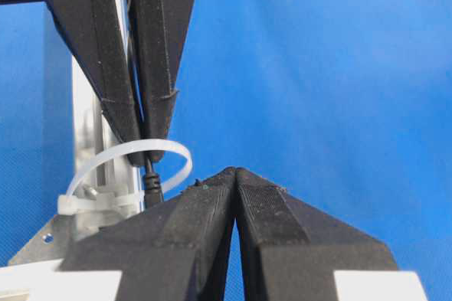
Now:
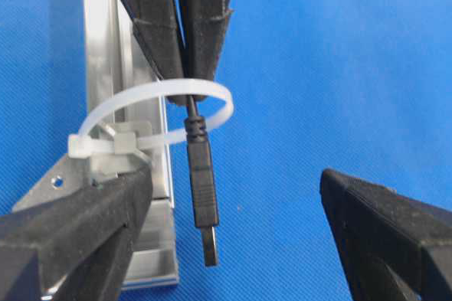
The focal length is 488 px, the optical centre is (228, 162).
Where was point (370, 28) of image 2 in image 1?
[310, 109]
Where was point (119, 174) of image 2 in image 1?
[100, 228]
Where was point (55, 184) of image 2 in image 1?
[46, 240]
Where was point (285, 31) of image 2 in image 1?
[239, 114]
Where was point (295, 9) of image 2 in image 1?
[247, 97]
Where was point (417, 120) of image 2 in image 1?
[354, 180]
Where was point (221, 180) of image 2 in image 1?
hidden
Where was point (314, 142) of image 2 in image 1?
hidden
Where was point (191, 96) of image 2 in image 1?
[156, 156]
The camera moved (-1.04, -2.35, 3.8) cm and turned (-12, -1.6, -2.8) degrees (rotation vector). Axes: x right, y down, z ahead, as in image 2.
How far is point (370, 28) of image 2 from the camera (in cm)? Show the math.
In image 1: (310, 109)
Lens distortion: small
With the camera's turn undone = (310, 109) rotated by (12, 1.6, 2.8) degrees = (333, 6)
Shift in x = 333 - 370 = -37 px
Pixels from centre = 333 - 228 = 105 px
Depth = (focal length × move right - pixels from centre × move ahead) / shift = (488 × (-1.04) - 105 × 3.8) / (-37) = (-507.52 - 399) / (-37) = -906.52 / (-37) = 24.5 cm
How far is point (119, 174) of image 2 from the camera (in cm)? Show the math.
In image 1: (100, 228)
Lens distortion: small
With the camera's turn undone = (100, 228) rotated by (12, 1.6, 2.8) degrees = (115, 119)
Shift in y = 119 - 174 = -55 px
Pixels from centre = 119 - 162 = -43 px
Depth = (focal length × move down - pixels from centre × move ahead) / shift = (488 × (-2.35) - (-43) × 3.8) / (-55) = (-1146.8 - (-163.4)) / (-55) = -983.4 / (-55) = 17.9 cm
